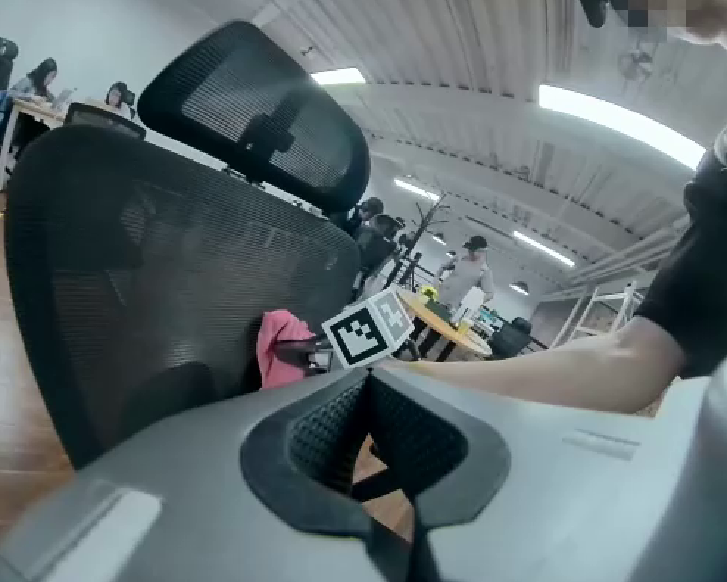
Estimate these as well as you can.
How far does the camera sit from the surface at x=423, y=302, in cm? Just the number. 187.3
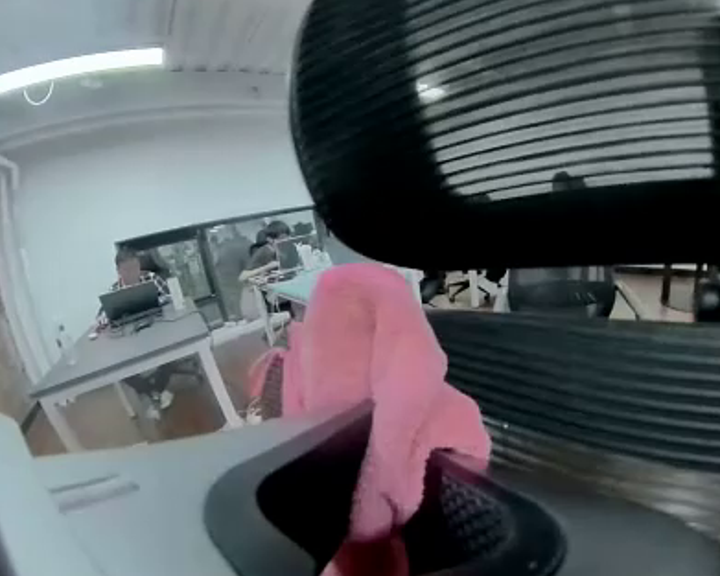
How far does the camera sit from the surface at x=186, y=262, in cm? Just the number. 292.1
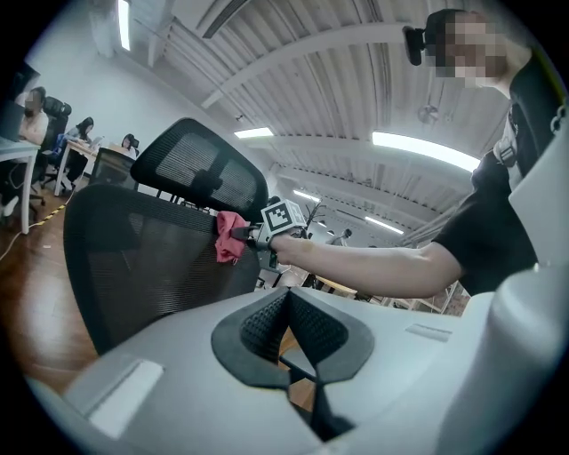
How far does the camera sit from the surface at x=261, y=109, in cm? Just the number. 219.2
